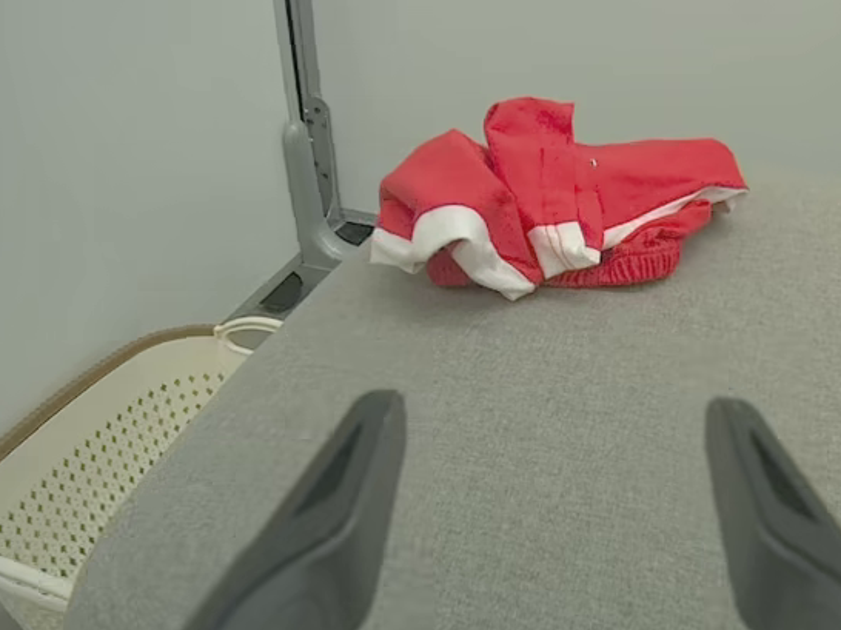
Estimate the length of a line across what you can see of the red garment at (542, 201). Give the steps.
Physical size ≈ 16.3 cm
Opposite edges: (391, 171), (693, 232)
Size in the image = √((693 − 391)² + (232 − 171)²) = 308 px
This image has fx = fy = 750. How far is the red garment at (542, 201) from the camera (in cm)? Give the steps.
Distance from the camera = focal length × physical size / size in the image = 750 × 16.3 / 308 = 39.7 cm
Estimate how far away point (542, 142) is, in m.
0.44
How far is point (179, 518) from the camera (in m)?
0.30
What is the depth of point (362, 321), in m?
0.40
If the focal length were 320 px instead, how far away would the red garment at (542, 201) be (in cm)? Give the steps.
Distance from the camera = focal length × physical size / size in the image = 320 × 16.3 / 308 = 16.9 cm
